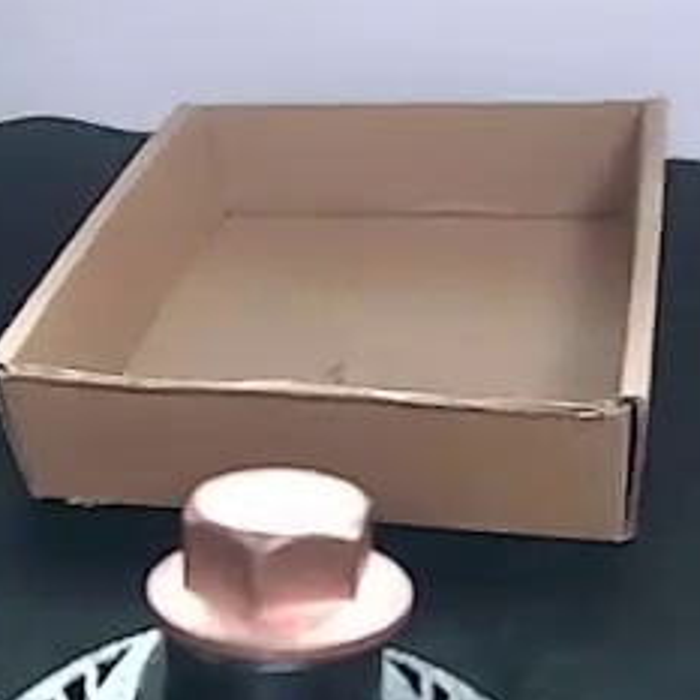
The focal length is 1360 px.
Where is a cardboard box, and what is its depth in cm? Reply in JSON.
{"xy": [398, 298], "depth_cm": 43.0}
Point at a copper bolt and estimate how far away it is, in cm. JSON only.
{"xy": [277, 578], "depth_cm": 11.1}
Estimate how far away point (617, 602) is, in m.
0.310
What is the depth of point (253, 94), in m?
0.526
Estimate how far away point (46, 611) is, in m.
0.334
